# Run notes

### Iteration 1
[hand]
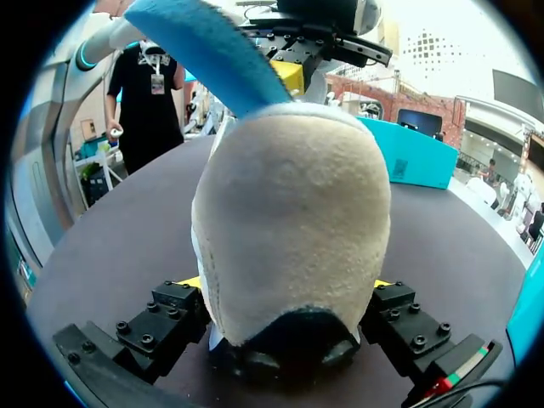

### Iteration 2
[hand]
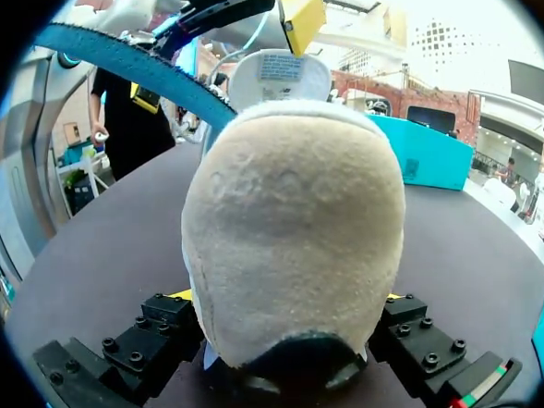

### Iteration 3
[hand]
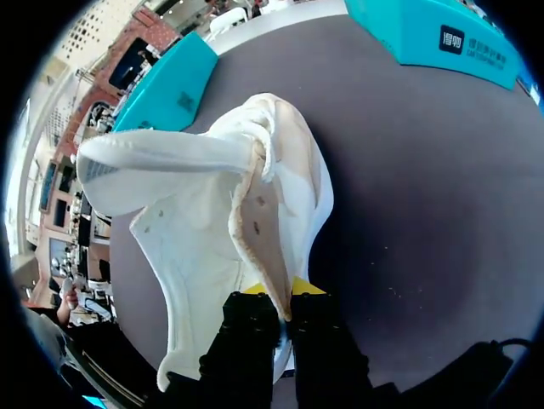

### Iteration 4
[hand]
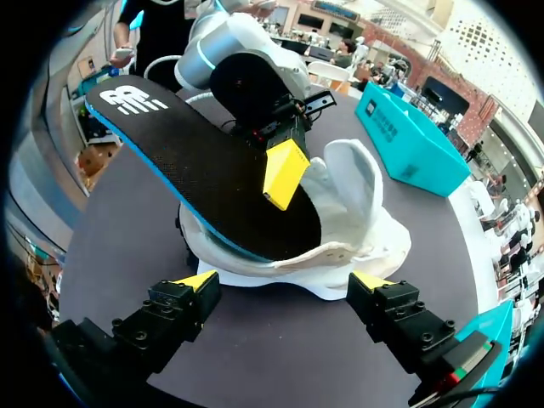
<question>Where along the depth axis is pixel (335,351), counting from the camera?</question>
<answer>~0.16 meters.</answer>
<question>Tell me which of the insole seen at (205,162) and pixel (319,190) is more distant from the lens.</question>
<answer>Pixel (319,190).</answer>
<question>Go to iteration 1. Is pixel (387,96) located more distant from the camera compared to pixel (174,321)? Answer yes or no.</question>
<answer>Yes.</answer>
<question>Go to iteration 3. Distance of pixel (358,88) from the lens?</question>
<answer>~0.19 meters.</answer>
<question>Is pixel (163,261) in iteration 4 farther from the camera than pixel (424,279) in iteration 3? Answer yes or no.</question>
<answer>Yes.</answer>
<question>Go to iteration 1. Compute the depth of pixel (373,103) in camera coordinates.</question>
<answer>~4.67 meters.</answer>
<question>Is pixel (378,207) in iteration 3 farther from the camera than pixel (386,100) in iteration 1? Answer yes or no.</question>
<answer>No.</answer>
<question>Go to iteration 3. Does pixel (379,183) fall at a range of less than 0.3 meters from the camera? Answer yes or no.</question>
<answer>Yes.</answer>
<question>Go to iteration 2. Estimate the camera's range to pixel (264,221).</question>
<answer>~0.05 meters.</answer>
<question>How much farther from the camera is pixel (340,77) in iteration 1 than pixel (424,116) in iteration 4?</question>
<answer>4.59 meters.</answer>
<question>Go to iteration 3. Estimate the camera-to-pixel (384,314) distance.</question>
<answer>~0.13 meters.</answer>
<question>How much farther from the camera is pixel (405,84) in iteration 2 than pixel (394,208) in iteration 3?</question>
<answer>3.92 meters.</answer>
